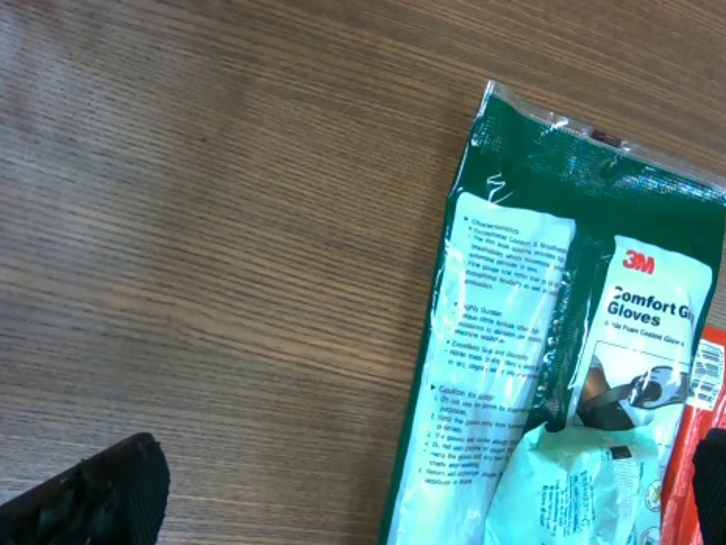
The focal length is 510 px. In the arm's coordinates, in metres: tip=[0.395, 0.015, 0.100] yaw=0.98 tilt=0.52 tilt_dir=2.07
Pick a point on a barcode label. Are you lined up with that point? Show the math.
Barcode label: pixel (709, 358)
Where the gripper would land: (359, 367)
Offset right in the picture ≈ 0.164 m
Offset up in the picture ≈ -0.001 m
Picture right, in the arm's axes = (cos(yaw), sin(yaw)) = (cos(0.98), sin(0.98)) = (0.557, 0.830)
Picture up, in the arm's axes = (-sin(yaw), cos(yaw)) = (-0.830, 0.557)
Move = offset right × picture right + offset up × picture up = 0.164 × (0.557, 0.830) + (-0.001) × (-0.830, 0.557) = (0.092, 0.136) m
Goal = tip + move = (0.395, 0.015) + (0.092, 0.136) = (0.487, 0.151) m
Length of the move = √(0.092² + 0.136²) = 0.164 m
Lined up (within 0.02 m)? 0.164 ≥ 0.02, so no
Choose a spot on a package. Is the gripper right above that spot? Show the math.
Package: pixel (584, 219)
Where the gripper would land: (359, 367)
Offset right in the picture ≈ 0.091 m
Offset up in the picture ≈ 0.061 m
Picture right, in the arm's axes = (cos(yaw), sin(yaw)) = (cos(0.98), sin(0.98)) = (0.557, 0.830)
Picture up, in the arm's axes = (-sin(yaw), cos(yaw)) = (-0.830, 0.557)
Move = offset right × picture right + offset up × picture up = 0.091 × (0.557, 0.830) + 0.061 × (-0.830, 0.557) = (0.000, 0.110) m
Goal = tip + move = (0.395, 0.015) + (0.000, 0.110) = (0.395, 0.125) m
Length of the move = √(0.000² + 0.110²) = 0.110 m
Lined up (within 0.02 m)? 0.110 ≥ 0.02, so no
